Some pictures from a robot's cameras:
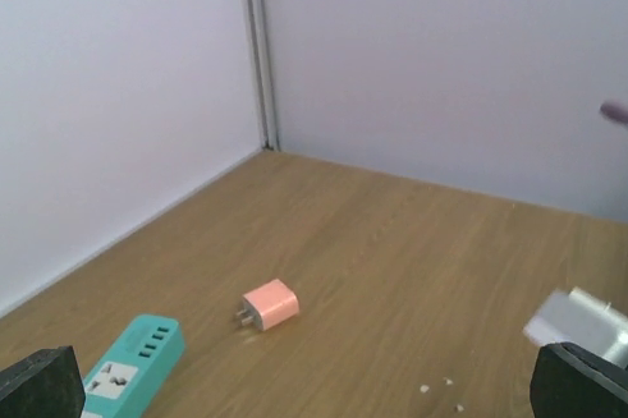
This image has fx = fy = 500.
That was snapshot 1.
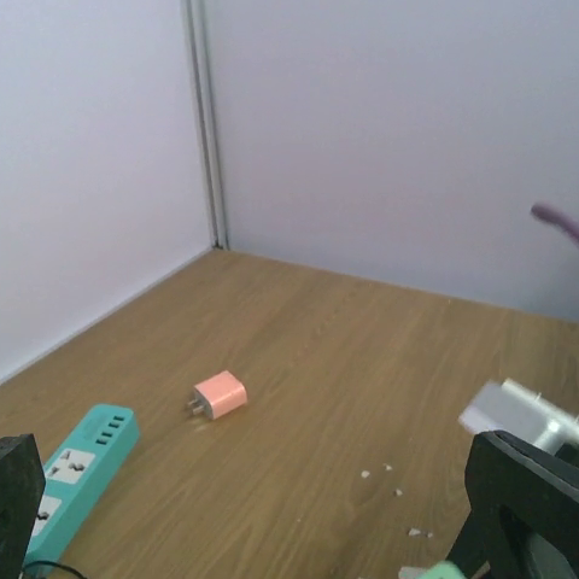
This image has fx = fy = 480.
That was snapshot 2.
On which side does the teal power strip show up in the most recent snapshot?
Left.
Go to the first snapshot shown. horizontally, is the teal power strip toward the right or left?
Left.
